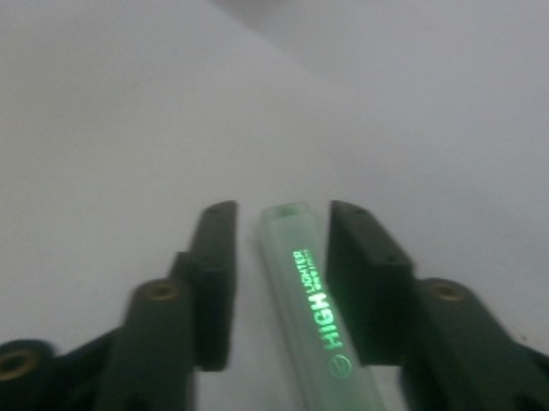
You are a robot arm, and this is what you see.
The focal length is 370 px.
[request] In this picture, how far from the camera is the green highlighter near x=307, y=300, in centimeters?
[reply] Somewhere near 14.1cm.
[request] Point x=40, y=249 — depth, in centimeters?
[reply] Approximately 15.1cm.
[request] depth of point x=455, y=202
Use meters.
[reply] 0.178m from the camera.
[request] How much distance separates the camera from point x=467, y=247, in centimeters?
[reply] It's about 16.9cm away.
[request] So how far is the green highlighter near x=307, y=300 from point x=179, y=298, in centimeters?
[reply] That's roughly 8.2cm.
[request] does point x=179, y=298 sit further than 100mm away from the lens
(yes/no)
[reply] no
